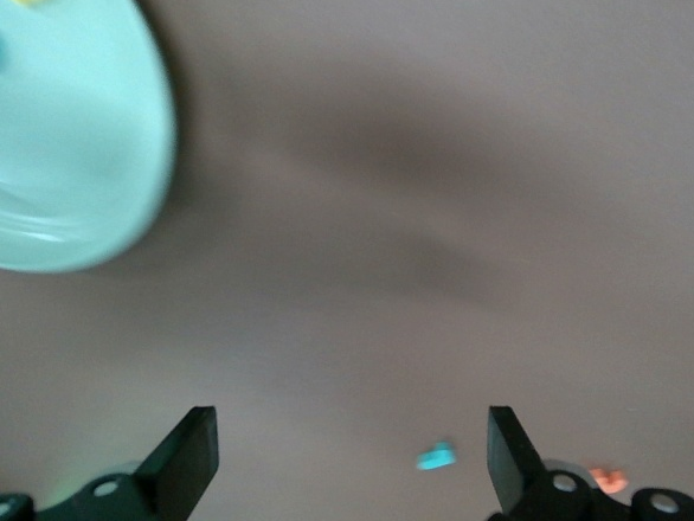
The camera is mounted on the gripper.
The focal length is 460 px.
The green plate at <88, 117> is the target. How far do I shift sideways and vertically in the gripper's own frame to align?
Left: 5.6 inches, up: 4.7 inches.
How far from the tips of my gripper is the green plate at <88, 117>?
Roughly 8.0 inches.
